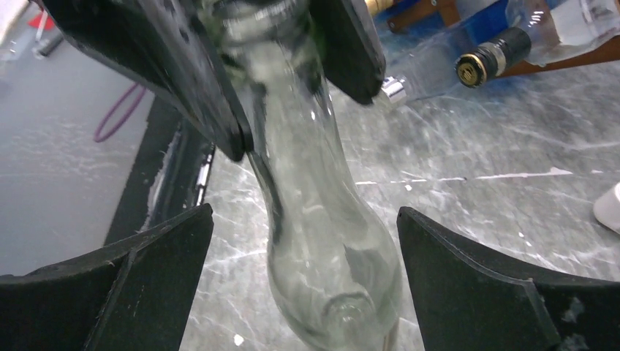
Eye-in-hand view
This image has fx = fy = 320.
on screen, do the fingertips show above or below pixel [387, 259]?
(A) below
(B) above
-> B
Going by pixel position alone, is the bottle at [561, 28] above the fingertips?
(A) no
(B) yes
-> B
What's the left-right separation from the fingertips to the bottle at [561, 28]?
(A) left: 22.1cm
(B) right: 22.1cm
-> B
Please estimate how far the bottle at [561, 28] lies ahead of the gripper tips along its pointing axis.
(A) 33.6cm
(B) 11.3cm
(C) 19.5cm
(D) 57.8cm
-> C
